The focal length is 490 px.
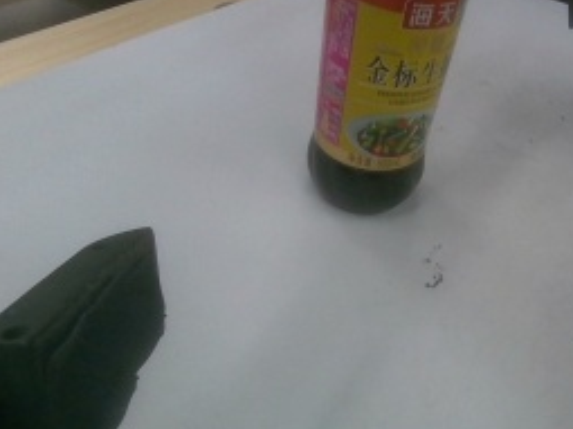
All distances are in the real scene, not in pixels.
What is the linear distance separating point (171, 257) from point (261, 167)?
0.081 m

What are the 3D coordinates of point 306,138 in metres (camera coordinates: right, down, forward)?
(0.014, -0.050, 0.318)

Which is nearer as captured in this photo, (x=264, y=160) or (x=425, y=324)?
(x=425, y=324)

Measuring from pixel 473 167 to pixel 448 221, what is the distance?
55mm

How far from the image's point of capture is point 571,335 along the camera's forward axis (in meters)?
0.220

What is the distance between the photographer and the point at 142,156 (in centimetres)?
29.8

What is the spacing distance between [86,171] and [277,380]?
0.546 ft

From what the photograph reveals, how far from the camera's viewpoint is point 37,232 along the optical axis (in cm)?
25.4

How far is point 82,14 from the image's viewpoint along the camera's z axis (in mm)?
1878

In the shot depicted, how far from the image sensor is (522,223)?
272 millimetres

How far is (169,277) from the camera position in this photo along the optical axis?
238 mm

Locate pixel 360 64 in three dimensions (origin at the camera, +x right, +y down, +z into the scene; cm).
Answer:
(3.2, -6.4, 20.6)

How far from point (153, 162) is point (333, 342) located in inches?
6.04

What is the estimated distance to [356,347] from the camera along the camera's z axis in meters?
0.214

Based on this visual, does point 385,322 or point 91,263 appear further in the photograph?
point 385,322

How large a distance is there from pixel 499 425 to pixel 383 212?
0.409ft

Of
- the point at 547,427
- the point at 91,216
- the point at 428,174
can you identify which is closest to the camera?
the point at 547,427

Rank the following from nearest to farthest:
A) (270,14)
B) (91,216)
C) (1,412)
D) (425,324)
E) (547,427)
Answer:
(1,412) → (547,427) → (425,324) → (91,216) → (270,14)

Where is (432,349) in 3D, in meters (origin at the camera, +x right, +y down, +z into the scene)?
(0.066, 0.061, 0.214)

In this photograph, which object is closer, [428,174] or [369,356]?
[369,356]

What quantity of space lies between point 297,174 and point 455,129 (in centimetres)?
12.4

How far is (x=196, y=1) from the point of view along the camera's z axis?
509mm

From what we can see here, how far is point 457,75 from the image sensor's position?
387 mm
